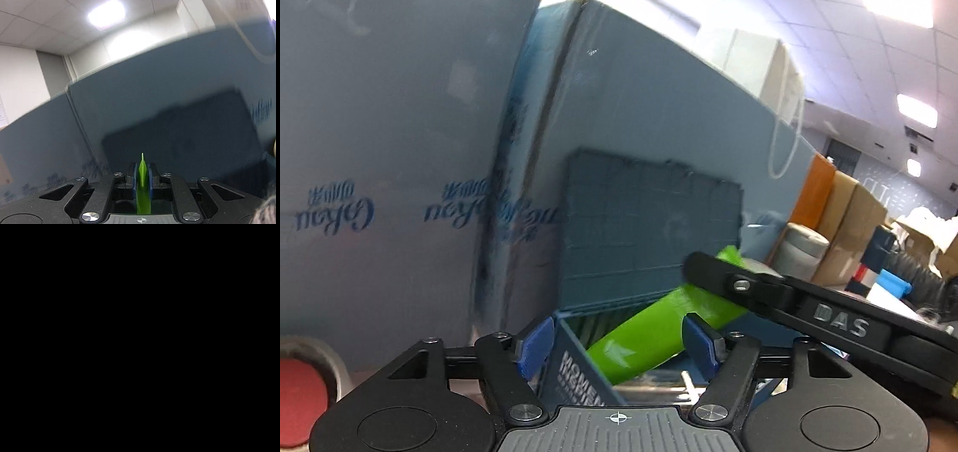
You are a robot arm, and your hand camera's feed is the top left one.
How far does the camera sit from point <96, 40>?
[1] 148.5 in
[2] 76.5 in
1
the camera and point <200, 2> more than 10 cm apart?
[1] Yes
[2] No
1
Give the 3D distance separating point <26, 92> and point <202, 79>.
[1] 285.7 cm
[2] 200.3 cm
1
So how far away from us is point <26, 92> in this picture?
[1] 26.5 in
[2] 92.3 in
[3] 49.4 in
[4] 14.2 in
2
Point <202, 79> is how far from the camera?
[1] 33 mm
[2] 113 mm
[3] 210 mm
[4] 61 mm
3
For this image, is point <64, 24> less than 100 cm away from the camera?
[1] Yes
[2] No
2
